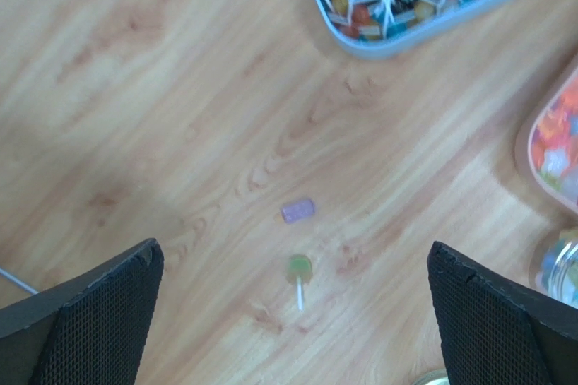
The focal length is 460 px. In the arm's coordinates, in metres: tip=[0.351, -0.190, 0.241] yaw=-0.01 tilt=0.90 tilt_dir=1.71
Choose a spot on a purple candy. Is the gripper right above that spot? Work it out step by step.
Purple candy: pixel (297, 210)
Spot straight below the gripper: (348, 215)
Error right in the picture ≈ -0.041 m
Error up in the picture ≈ 0.004 m
Picture right, in the arm's axes = (cos(yaw), sin(yaw)) = (cos(-0.01), sin(-0.01)) = (1.000, -0.010)
Picture up, in the arm's axes = (-sin(yaw), cos(yaw)) = (0.010, 1.000)
Move = error right * picture right + error up * picture up = -0.041 * (1.000, -0.010) + 0.004 * (0.010, 1.000) = (-0.041, 0.004) m
New position = tip + move = (0.351, -0.190) + (-0.041, 0.004) = (0.310, -0.186) m
Distance to move = sqrt((-0.041)^2 + 0.004^2) = 0.041 m
Lined up (within 0.02 m)? 0.041 >= 0.02, so no
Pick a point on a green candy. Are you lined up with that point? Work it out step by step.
Green candy: pixel (299, 268)
Spot straight below the gripper: (348, 215)
Error right in the picture ≈ -0.040 m
Error up in the picture ≈ -0.044 m
Picture right, in the arm's axes = (cos(yaw), sin(yaw)) = (cos(-0.01), sin(-0.01)) = (1.000, -0.010)
Picture up, in the arm's axes = (-sin(yaw), cos(yaw)) = (0.010, 1.000)
Move = error right * picture right + error up * picture up = -0.040 * (1.000, -0.010) + (-0.044) * (0.010, 1.000) = (-0.040, -0.044) m
New position = tip + move = (0.351, -0.190) + (-0.040, -0.044) = (0.311, -0.234) m
Distance to move = sqrt((-0.040)^2 + (-0.044)^2) = 0.059 m
Lined up (within 0.02 m)? 0.059 >= 0.02, so no
